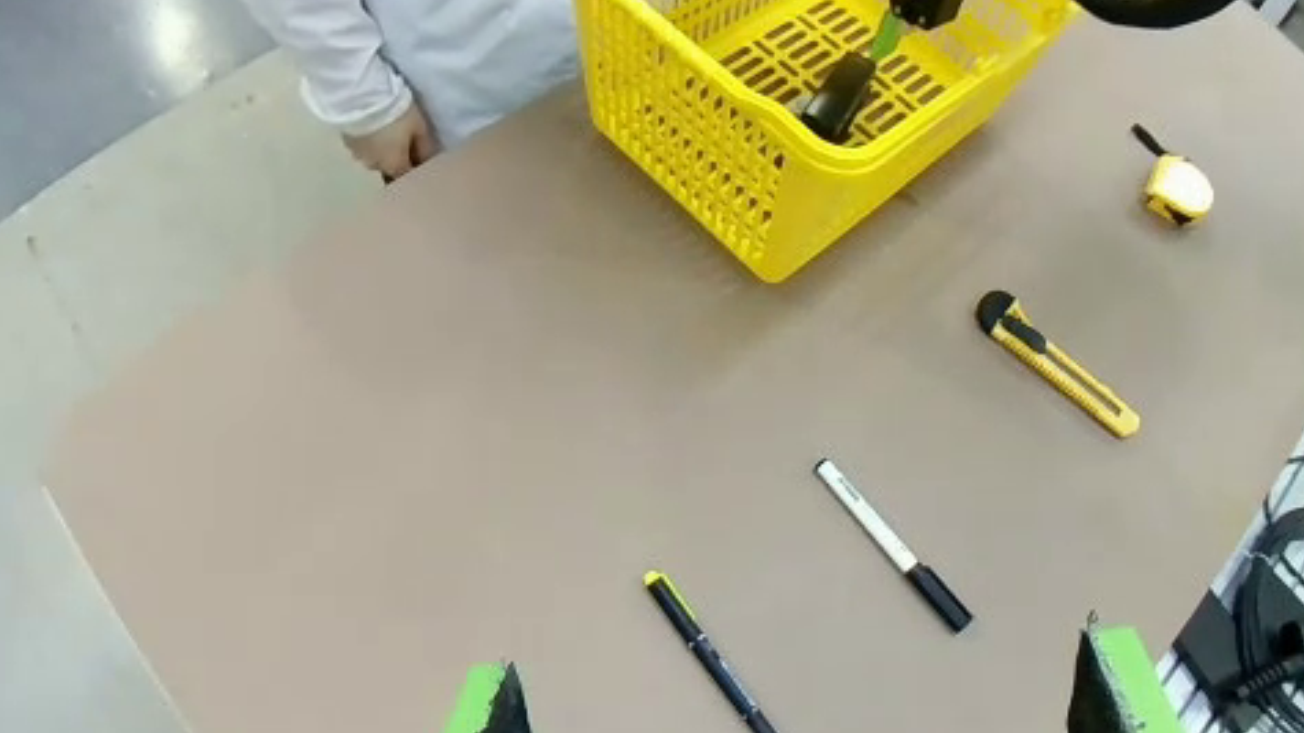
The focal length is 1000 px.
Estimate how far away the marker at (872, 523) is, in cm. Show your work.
True size ≈ 13.7 cm
Opposite edges: (818, 463), (965, 626)
Size in the image = √((965 - 818)² + (626 - 463)²) = 219 px
Depth = focal length × true size / size in the image = 1000 × 13.7 / 219 = 62.6 cm
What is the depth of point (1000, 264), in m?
0.722
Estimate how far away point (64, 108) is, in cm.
168.8
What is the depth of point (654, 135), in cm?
62.6
